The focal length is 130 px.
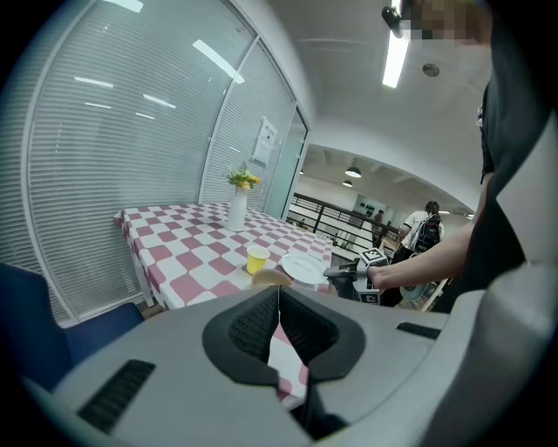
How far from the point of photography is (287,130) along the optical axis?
177.5cm

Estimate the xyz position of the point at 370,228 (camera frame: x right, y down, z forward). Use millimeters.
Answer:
(2520, 200, 3278)

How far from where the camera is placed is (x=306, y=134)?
100.24 inches

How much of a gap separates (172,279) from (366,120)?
3.71m

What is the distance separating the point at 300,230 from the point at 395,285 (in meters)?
0.87

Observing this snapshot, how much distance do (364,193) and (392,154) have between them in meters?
2.20

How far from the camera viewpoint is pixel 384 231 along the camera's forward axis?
8.734 ft

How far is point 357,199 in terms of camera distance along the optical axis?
14.600 ft

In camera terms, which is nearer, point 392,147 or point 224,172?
point 224,172

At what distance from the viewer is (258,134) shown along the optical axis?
1.30 m

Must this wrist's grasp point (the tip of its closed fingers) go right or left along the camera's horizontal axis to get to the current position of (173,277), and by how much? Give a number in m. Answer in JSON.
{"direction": "left", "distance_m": 0.318}

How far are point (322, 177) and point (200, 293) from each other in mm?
5008

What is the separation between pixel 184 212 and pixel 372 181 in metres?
5.18

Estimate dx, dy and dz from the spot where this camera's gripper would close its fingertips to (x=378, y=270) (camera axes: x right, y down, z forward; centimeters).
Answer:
(25.6, 7.9, 18.6)

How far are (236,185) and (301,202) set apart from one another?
3235 millimetres

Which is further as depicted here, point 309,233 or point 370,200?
point 370,200

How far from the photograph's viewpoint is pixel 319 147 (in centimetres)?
271.4

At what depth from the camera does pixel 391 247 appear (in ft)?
6.30

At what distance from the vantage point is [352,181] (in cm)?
422.2

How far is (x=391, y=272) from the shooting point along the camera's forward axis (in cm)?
26.9

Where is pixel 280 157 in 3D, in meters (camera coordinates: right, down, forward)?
(-0.012, -0.975, 1.901)

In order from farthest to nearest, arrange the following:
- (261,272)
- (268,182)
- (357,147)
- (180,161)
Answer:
1. (357,147)
2. (268,182)
3. (180,161)
4. (261,272)

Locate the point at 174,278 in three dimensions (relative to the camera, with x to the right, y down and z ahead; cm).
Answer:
(-30.4, 16.5, 29.9)

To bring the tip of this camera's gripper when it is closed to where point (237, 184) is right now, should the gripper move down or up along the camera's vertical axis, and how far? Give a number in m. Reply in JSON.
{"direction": "up", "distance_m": 0.245}

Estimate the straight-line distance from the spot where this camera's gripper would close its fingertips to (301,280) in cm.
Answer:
35.9

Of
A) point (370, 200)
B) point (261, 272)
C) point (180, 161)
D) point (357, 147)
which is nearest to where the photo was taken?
point (261, 272)
